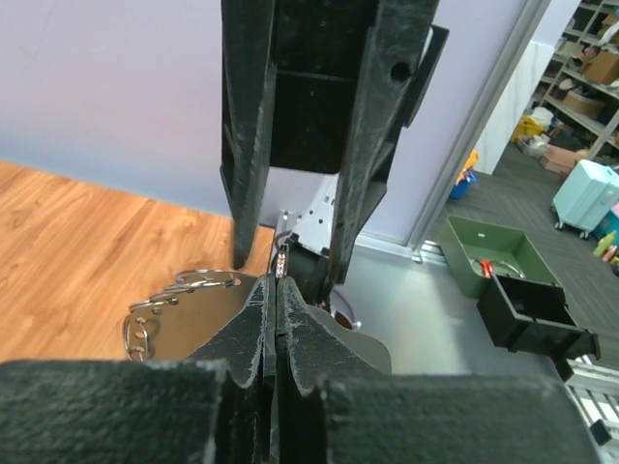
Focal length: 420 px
Compute the norm of the vector from pixel (x=313, y=281) to pixel (x=257, y=274). Report lengths in centimetres. Just the number. 19.9
Compute the norm of the vector from pixel (x=6, y=275) to pixel (x=376, y=225). Report lengths in centimetres. Just the number. 67.4
Compute the norm of the vector from pixel (x=37, y=300) to pixel (x=547, y=234). Report lengths in centimetres. Just the number. 338.9
Checking: how far is pixel (x=11, y=269) from my camera right now (centimetres)? Just the number. 57.1
What's the distance from my viewpoint to pixel (x=37, y=300) (centimetres)? Just the number. 54.4
What depth does the camera see pixel (x=257, y=274) at (centimetres)? Just the number. 71.8
Depth of pixel (x=6, y=275) from the viewer (centimetres)? Just the number. 56.1
